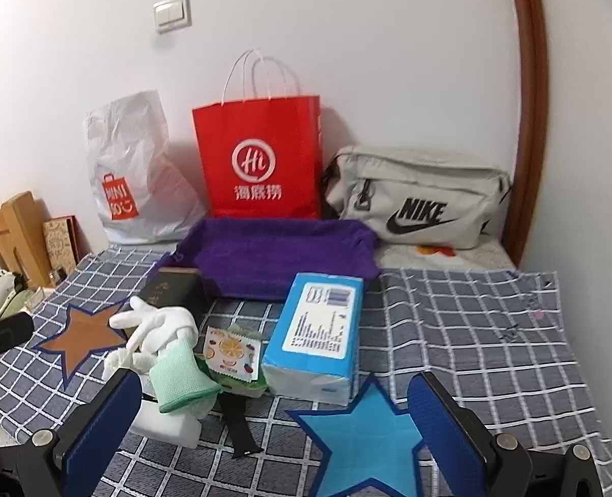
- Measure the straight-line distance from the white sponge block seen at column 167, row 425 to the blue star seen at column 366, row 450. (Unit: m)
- about 0.189 m
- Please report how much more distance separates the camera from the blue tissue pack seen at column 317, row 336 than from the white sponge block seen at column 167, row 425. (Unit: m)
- about 0.090 m
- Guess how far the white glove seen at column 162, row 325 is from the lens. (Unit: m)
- about 0.291 m
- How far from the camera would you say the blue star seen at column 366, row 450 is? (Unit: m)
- about 0.251 m
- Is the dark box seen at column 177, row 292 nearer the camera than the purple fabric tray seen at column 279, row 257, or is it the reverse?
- the dark box
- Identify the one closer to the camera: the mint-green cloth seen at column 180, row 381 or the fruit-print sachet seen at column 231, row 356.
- the mint-green cloth
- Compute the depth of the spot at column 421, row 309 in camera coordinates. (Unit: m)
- about 0.419 m
